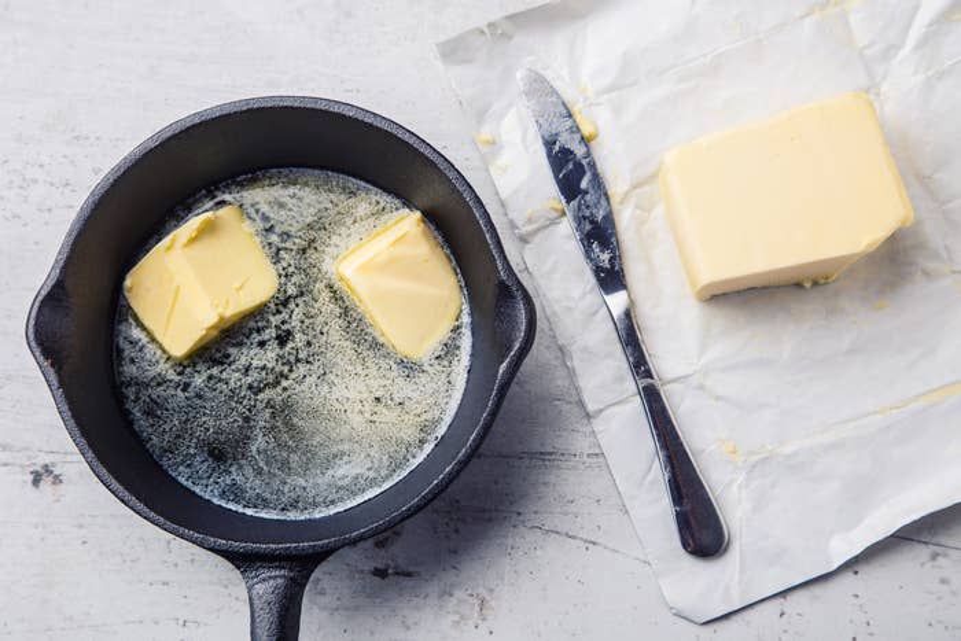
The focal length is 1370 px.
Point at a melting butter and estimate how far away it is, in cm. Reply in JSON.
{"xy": [201, 280], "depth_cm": 52.7}
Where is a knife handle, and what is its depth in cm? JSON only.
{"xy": [672, 452], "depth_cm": 55.0}
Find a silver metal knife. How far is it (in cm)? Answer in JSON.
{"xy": [617, 299], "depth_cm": 55.6}
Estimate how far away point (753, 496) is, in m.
0.558
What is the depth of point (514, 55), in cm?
57.0
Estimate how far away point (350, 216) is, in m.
0.558
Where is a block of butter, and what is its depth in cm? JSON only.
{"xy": [783, 198], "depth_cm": 53.8}
